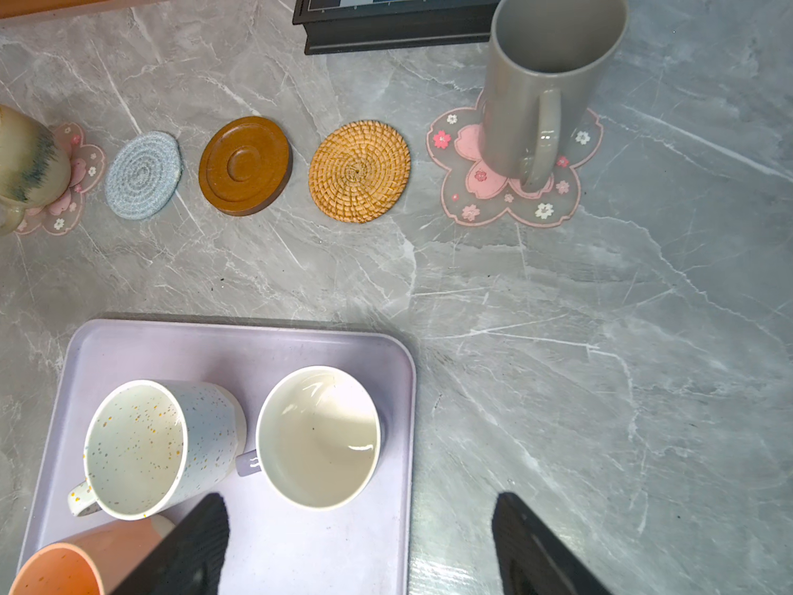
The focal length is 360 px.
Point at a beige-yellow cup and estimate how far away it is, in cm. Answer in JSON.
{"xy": [4, 159], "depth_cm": 38.0}
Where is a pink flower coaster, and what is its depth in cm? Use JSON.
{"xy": [81, 176], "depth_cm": 45.9}
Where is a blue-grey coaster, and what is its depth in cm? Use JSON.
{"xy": [144, 176], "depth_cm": 42.7}
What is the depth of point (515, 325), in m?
0.305
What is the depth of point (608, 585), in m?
0.255
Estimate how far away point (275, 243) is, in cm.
37.6
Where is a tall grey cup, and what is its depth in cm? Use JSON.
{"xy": [544, 82], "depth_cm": 22.5}
